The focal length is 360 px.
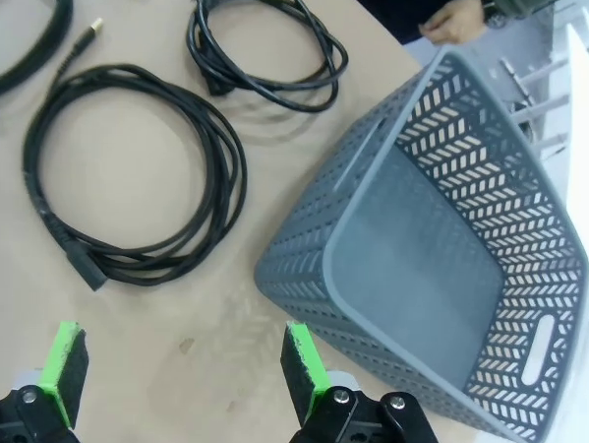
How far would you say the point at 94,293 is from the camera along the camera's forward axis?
259 mm

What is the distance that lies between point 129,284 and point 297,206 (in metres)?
0.15

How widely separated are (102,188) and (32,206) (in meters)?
0.06

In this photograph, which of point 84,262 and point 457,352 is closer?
point 84,262

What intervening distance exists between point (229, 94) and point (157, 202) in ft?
0.36

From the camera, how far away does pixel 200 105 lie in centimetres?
27.4

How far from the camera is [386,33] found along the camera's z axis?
30.7 cm

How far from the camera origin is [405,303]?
0.31 meters

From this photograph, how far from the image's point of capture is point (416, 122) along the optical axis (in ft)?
0.96

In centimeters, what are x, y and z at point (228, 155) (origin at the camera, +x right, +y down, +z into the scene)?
(-5.3, -5.3, 28.1)

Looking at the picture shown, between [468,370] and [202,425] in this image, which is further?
[468,370]

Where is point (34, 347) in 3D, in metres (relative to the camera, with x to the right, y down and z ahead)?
(-0.208, 0.098, 0.221)

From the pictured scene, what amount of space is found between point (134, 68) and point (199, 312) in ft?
0.67

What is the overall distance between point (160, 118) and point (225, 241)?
124mm

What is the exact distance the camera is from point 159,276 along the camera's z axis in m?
0.25

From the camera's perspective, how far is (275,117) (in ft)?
0.94

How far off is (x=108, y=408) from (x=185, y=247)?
0.15 m

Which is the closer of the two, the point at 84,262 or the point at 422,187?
the point at 84,262

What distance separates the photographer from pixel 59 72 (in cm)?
25.0

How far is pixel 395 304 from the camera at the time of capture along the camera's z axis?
1.013 ft

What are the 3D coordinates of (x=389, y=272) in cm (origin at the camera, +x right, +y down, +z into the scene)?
(8.5, 4.5, 31.1)
